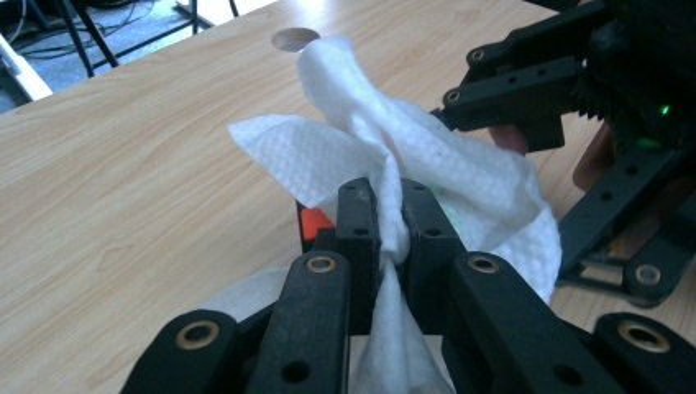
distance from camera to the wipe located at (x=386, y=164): 10 centimetres.
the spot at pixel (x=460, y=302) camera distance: 7 centimetres.
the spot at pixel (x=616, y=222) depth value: 10 centimetres.
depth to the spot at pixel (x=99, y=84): 31 centimetres.
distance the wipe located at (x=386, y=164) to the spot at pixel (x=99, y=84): 33 centimetres.
